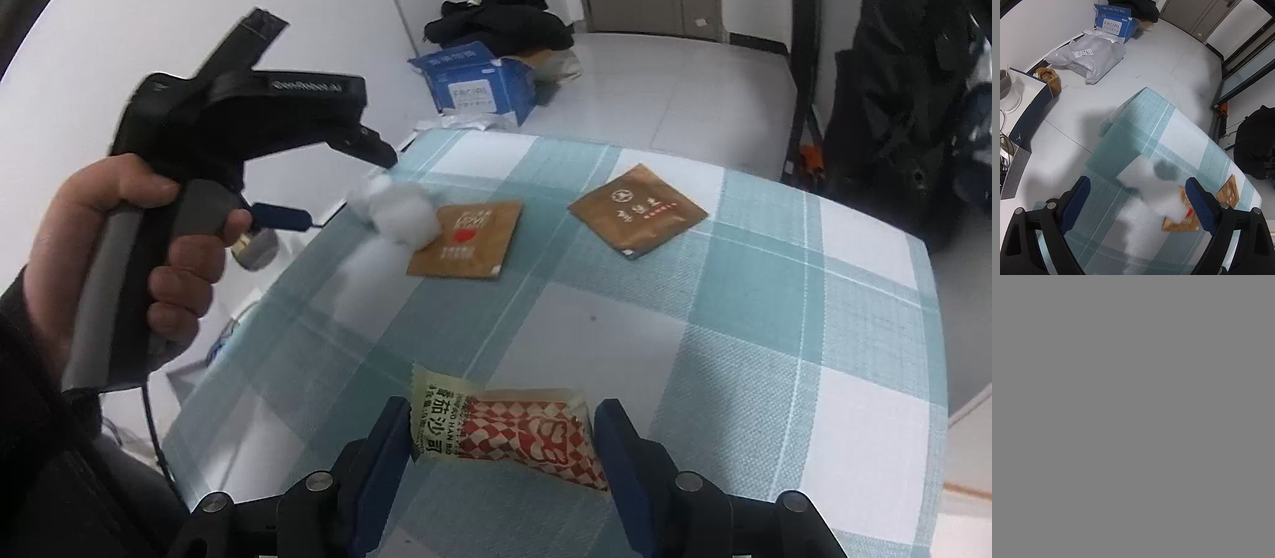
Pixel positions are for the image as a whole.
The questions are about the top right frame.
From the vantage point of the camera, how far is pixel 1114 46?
65.4cm

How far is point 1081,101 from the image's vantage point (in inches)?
23.54

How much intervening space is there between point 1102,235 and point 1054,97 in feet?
2.216

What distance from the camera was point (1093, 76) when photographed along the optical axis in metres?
0.568

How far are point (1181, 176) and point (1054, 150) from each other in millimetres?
538

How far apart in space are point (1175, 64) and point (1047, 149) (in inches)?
43.44

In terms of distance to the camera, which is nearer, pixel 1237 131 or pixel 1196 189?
pixel 1196 189

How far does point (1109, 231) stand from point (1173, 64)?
1.142 m

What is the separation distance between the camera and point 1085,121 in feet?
1.888

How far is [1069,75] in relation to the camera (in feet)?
2.042

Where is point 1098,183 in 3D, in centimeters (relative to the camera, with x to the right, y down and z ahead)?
(-4.1, 4.9, 12.8)

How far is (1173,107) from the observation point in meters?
0.188

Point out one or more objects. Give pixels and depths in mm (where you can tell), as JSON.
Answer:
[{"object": "white fluffy wad", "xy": [1147, 186], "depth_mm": 122}, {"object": "grey plastic bag", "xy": [1088, 54], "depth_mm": 544}, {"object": "black bag", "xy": [1270, 146]}, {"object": "blue carton", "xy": [1114, 21]}]

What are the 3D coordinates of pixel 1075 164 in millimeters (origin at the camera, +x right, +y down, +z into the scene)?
(-268, 111, 504)

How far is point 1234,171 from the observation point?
0.196 meters

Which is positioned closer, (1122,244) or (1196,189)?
(1196,189)

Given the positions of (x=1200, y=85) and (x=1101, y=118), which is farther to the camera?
(x=1200, y=85)

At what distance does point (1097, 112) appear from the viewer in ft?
1.994
